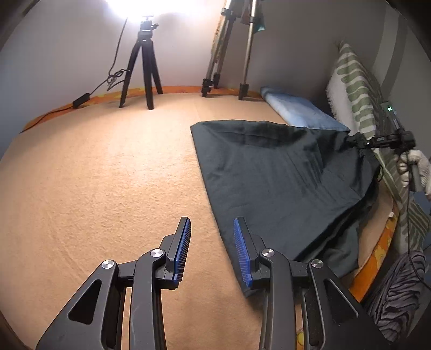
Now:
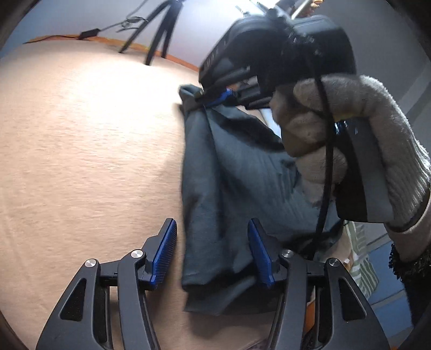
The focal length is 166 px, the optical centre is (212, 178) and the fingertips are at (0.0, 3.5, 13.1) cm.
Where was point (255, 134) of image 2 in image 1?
[272, 135]
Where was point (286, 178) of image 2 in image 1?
[313, 163]
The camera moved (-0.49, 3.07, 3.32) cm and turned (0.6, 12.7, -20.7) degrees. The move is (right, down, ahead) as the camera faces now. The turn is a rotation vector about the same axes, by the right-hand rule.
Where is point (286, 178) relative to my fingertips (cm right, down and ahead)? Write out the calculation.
Same point in image 1: (313, 163)
Lens distortion: too large to triangulate
Estimated depth ≈ 25.1 cm
Right of the camera ≈ 12.0 cm
Down from the camera ≈ 0.0 cm
Offset = (right, down, depth) − fingertips = (12.0, 0.0, 25.1) − (0.0, 3.5, 13.1) = (12.0, -3.5, 12.0) cm
Between the fingers? no
